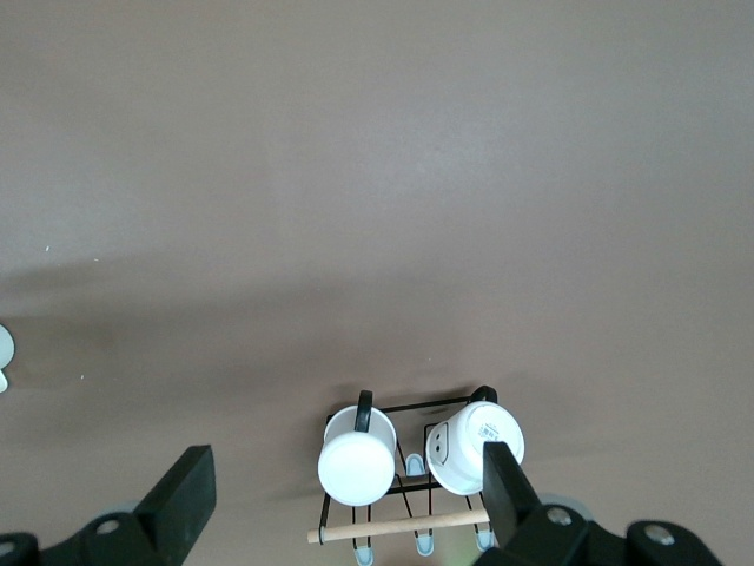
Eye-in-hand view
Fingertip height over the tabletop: 463mm
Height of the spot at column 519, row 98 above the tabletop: 0mm
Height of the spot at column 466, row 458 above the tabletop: 148mm
